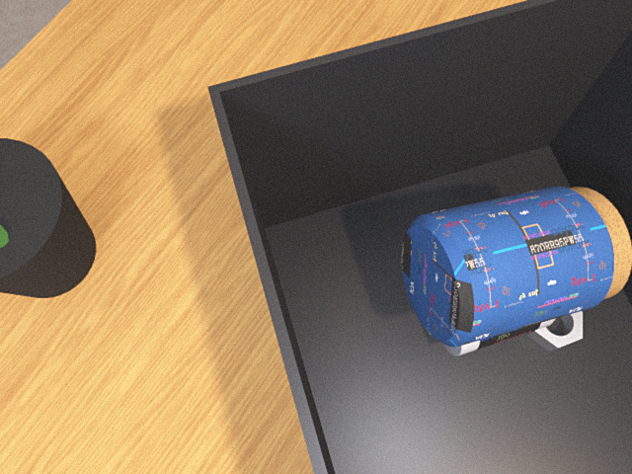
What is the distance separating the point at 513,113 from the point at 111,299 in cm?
38.7

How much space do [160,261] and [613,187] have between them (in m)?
0.402

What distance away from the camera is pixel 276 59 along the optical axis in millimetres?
593

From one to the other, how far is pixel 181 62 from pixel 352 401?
39.1 cm

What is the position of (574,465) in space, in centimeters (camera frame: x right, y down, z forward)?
(20.6, 18.2, 44.4)

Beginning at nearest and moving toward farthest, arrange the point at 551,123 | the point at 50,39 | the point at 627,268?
the point at 627,268 → the point at 551,123 → the point at 50,39

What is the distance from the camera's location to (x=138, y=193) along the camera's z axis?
54.4 centimetres

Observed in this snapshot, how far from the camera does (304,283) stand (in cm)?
50.3

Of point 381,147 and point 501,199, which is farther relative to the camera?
point 381,147

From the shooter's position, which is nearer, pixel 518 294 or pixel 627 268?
pixel 518 294

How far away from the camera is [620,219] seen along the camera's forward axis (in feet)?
1.193

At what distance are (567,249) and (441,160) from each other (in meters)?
0.178

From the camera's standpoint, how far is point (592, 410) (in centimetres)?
45.8

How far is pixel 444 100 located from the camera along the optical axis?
15.90 inches

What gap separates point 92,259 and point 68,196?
8.6 centimetres

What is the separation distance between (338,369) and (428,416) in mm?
83

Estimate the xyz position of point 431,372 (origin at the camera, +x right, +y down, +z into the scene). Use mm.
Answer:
(98, 115, 472)

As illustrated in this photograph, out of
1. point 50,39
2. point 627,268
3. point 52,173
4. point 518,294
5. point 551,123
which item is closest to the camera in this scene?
point 518,294

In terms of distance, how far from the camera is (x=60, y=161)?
0.559m

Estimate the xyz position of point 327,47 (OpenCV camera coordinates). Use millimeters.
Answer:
(12, -203, 596)

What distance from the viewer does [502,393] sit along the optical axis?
1.524 ft

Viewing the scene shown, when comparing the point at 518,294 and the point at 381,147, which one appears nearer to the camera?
the point at 518,294

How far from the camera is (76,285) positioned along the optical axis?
512mm
